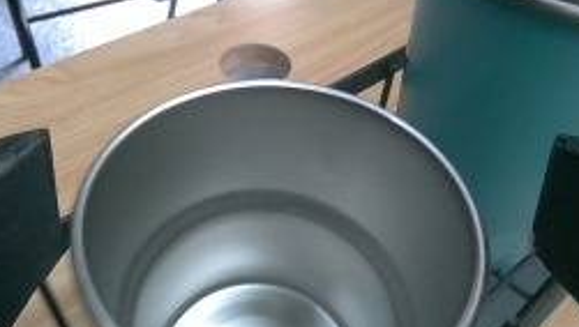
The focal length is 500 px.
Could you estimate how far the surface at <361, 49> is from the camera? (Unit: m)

It's 0.367 m away.

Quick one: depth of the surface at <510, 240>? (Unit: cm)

The depth is 17.5 cm.

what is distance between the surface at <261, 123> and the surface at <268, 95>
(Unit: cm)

Straight line: 0.8 cm.

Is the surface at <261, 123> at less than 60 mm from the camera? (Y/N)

N

